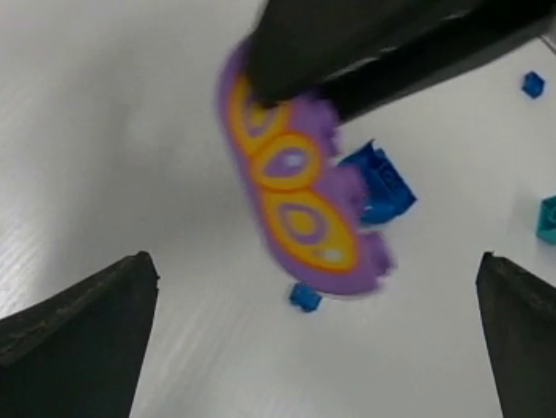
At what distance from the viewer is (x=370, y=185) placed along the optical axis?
0.371 metres

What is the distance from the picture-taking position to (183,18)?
1.168 feet

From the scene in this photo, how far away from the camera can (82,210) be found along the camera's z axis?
306mm

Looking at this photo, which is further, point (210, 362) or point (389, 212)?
point (389, 212)

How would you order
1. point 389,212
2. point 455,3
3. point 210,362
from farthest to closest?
point 389,212
point 210,362
point 455,3

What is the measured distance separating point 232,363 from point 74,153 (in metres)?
0.130

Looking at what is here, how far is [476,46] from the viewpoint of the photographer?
159 millimetres

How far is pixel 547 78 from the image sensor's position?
0.497 m

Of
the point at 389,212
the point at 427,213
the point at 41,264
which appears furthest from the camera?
the point at 427,213

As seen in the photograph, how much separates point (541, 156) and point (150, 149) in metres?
0.307

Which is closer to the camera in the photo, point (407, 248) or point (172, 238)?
point (172, 238)

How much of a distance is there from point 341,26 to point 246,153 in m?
0.033

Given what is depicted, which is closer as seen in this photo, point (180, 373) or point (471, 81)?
point (180, 373)

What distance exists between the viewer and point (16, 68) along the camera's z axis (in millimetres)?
309

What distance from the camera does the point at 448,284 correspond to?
396 millimetres

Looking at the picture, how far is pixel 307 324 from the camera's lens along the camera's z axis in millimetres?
344

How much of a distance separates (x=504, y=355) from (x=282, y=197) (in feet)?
0.183

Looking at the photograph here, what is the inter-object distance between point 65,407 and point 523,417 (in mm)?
81

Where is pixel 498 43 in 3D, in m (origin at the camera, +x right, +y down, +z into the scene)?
(0.059, -0.044, 0.159)

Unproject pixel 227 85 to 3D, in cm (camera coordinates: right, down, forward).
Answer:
(-1.1, -2.8, 13.9)

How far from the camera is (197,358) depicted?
0.313 meters

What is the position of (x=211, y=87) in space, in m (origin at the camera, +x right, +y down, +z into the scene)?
(-0.037, -0.069, 0.354)

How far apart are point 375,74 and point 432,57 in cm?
1.6
